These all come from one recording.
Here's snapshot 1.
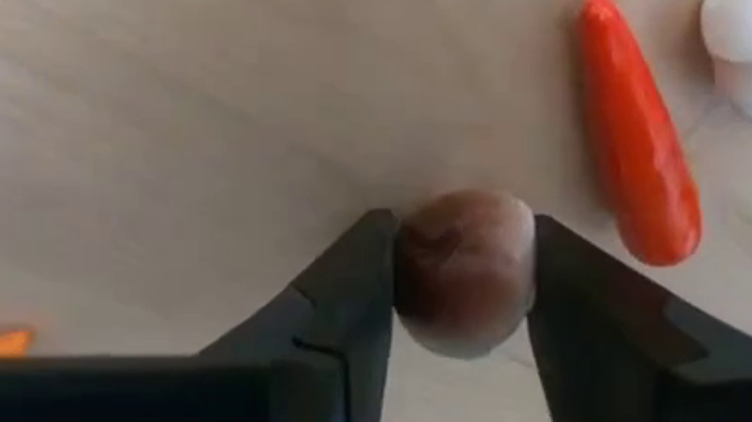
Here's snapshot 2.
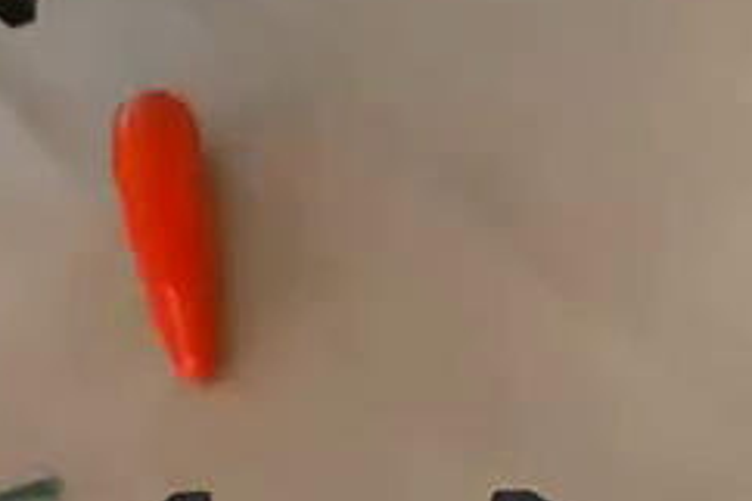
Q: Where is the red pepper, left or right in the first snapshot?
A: right
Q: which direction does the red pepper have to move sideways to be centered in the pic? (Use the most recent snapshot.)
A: right
